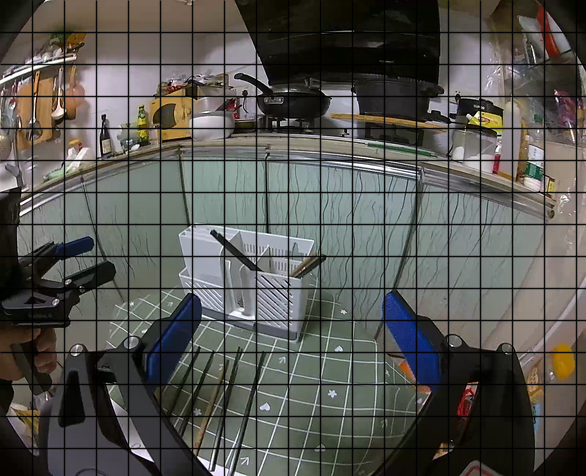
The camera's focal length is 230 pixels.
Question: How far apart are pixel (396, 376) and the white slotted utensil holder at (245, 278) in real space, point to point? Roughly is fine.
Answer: 0.33 metres

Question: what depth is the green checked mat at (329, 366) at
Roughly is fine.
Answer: 0.35 metres

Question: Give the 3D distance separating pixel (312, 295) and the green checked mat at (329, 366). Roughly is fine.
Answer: 0.20 metres

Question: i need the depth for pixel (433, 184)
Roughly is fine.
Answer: 0.45 metres

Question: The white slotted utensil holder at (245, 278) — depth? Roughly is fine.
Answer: 0.35 metres

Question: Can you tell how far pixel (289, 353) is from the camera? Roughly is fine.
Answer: 0.37 metres

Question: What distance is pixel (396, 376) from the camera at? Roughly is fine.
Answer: 0.32 metres

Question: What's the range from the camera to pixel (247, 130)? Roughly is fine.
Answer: 0.94 metres

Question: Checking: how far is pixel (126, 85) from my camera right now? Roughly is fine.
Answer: 0.85 metres

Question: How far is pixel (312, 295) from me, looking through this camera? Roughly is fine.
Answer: 0.52 metres

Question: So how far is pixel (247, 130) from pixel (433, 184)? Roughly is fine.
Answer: 0.81 metres

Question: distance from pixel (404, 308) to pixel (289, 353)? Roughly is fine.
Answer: 0.34 metres

